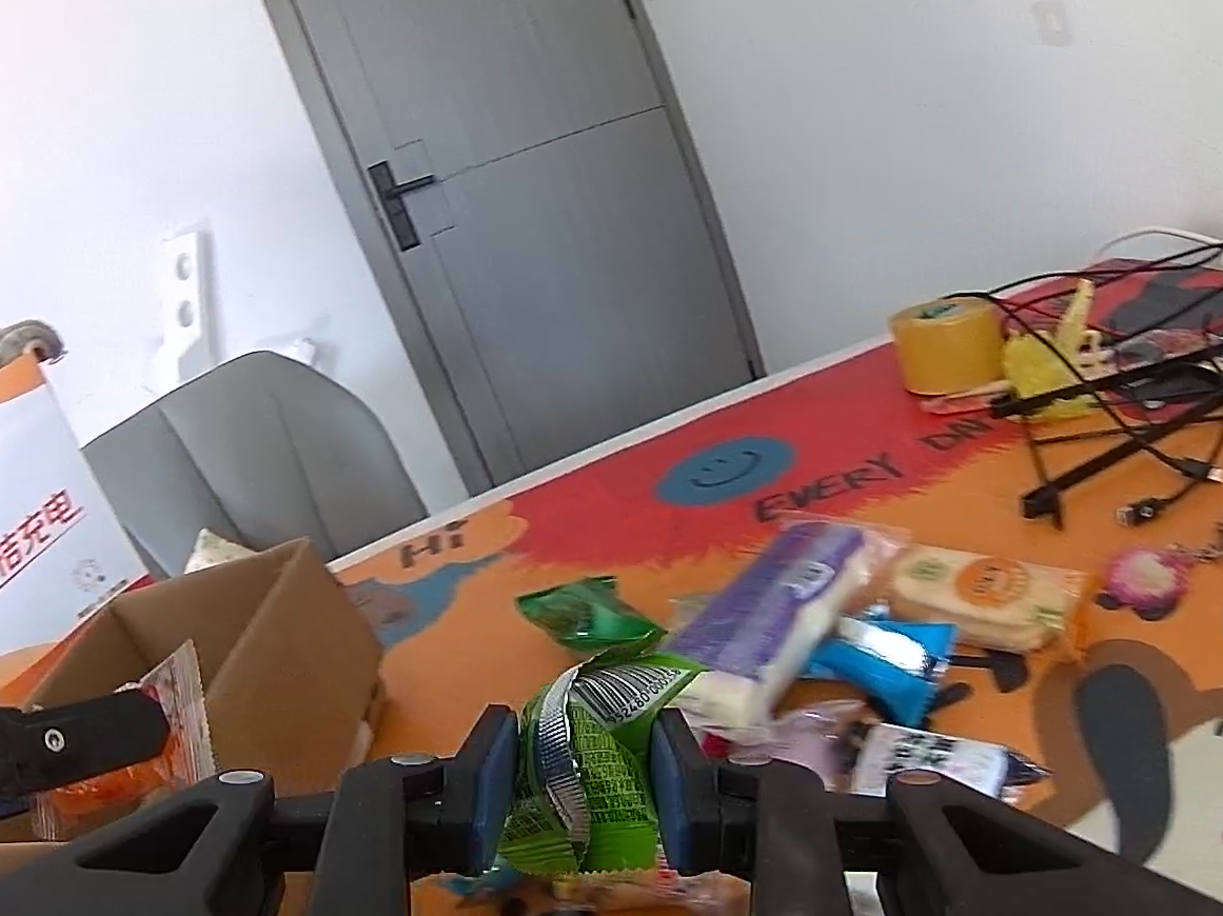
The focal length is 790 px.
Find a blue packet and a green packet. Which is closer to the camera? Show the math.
Blue packet: at (900, 660), depth ~ 27.1 cm
Green packet: at (584, 813), depth ~ 12.3 cm
Compare the depths: 12.3 < 27.1
Closer to the camera: green packet
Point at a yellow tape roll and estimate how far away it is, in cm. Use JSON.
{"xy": [952, 337], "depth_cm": 46.9}
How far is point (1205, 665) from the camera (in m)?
0.223
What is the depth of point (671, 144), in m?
1.825
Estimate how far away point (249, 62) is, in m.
1.544
